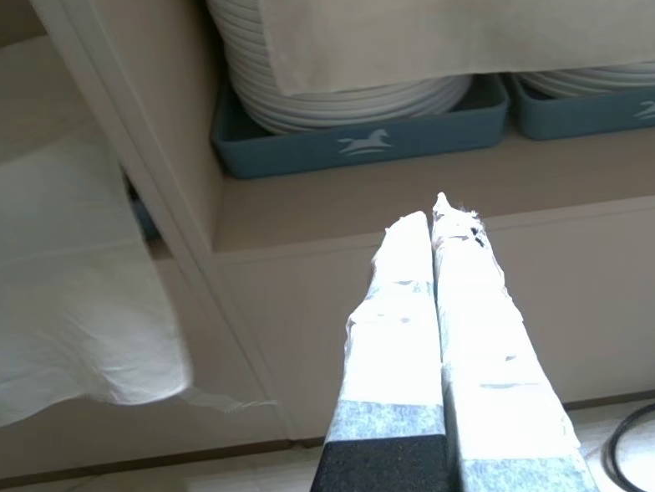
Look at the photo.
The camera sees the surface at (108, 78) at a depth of 325 mm.
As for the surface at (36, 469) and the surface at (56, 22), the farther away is the surface at (36, 469).
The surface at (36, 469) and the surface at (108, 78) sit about 557 mm from each other.
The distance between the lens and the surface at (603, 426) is 651 mm.
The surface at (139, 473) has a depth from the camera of 715 mm.
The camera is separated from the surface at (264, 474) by 684 mm.
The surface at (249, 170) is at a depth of 472 mm.
